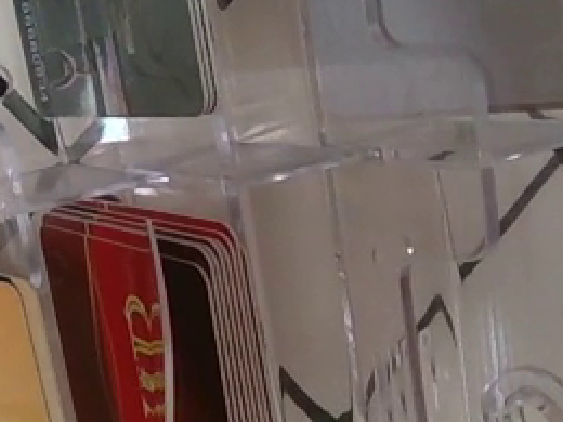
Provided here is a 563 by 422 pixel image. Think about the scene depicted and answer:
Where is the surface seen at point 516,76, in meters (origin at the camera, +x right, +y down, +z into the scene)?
(0.029, -0.017, 0.114)

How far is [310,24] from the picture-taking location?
0.394 feet

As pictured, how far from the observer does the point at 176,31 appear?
0.366ft

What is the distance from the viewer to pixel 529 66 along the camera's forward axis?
0.113 m

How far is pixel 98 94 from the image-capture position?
129 mm

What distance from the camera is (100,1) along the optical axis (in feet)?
0.401

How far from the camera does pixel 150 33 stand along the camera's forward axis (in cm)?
11.6

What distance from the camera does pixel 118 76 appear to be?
124 mm

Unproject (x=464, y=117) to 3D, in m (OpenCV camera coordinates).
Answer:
(0.024, -0.012, 0.119)

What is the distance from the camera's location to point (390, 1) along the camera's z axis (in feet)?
0.390

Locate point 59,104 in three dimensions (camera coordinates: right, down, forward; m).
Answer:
(-0.037, -0.018, 0.139)

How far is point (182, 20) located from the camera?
4.35 inches
